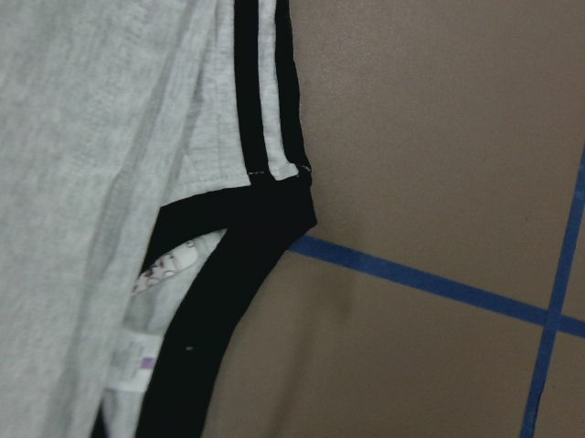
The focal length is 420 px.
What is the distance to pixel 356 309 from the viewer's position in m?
0.215

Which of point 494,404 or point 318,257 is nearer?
point 318,257

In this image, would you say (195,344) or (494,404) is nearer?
(195,344)

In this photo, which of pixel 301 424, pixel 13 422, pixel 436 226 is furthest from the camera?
pixel 436 226

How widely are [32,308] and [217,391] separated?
8.6cm

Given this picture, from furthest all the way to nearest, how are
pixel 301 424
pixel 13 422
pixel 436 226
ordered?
pixel 436 226 > pixel 301 424 > pixel 13 422

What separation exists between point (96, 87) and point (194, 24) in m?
0.053

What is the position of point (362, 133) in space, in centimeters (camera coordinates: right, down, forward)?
(3.6, -4.4, 21.9)

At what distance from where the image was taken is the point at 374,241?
0.219m

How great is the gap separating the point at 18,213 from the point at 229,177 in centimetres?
8.9

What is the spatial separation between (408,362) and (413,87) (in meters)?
0.147

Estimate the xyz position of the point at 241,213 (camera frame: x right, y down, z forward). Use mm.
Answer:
(-24, -2, 197)

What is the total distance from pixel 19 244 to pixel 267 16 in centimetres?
15.0

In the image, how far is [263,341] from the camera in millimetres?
202

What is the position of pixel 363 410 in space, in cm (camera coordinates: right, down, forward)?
(3.5, 9.8, 21.5)

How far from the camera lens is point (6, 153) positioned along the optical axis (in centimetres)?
17.3

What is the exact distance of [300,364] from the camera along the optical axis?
0.677ft

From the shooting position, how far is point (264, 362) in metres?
0.202

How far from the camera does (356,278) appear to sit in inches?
8.51

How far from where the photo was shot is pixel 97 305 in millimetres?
181

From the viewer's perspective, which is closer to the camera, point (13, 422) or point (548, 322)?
point (13, 422)

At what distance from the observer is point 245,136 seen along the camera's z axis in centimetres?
19.9

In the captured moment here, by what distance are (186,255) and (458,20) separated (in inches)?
7.74
